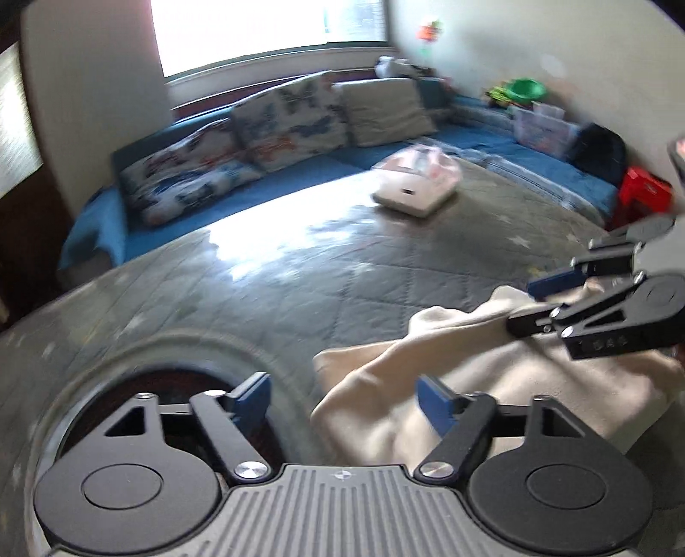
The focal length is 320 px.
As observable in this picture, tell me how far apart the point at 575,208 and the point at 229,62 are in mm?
2416

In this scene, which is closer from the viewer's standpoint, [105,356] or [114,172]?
[105,356]

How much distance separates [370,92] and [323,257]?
177.2cm

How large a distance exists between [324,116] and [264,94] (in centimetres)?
35.9

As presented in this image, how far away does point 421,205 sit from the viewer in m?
0.362

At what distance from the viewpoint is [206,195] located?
4.119 feet

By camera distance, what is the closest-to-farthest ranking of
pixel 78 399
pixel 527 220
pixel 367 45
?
1. pixel 78 399
2. pixel 527 220
3. pixel 367 45

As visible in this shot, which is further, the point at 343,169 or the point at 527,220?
the point at 343,169

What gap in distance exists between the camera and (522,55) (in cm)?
136.9

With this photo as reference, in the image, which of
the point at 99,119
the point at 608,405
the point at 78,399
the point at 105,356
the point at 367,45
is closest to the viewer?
the point at 608,405

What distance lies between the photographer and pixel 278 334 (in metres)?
0.259

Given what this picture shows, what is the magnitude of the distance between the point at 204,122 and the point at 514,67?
1995 millimetres

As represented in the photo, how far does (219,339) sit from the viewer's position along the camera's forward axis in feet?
0.855

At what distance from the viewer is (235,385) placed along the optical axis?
226mm

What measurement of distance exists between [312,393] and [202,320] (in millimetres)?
136

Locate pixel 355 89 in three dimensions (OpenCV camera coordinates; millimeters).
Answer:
(66, -1257, 1588)

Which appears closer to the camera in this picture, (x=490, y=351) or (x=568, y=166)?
(x=490, y=351)

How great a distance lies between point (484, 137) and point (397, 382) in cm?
201.2

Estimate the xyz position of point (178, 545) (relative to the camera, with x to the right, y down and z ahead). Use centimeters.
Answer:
(-2.7, 4.0, 3.5)

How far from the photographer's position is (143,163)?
1.227 metres

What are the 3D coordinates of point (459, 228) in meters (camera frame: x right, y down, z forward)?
(0.135, -0.086, 0.350)

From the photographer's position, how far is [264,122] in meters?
1.428

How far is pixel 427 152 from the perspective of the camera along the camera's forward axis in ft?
1.265
